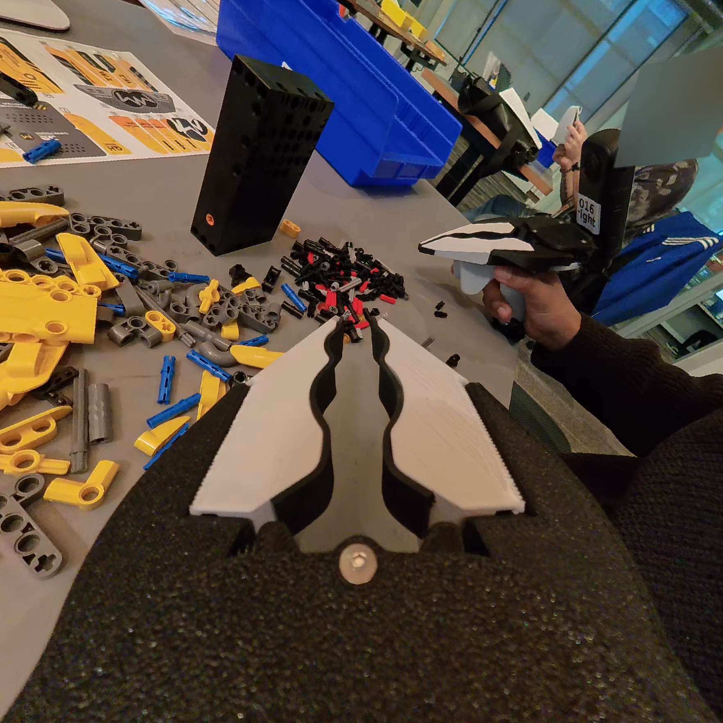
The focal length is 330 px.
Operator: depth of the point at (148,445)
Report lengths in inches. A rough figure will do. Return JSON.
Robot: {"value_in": 5}
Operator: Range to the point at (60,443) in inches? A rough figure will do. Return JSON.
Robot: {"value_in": 5}
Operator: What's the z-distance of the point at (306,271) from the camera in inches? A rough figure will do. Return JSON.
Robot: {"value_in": 10}
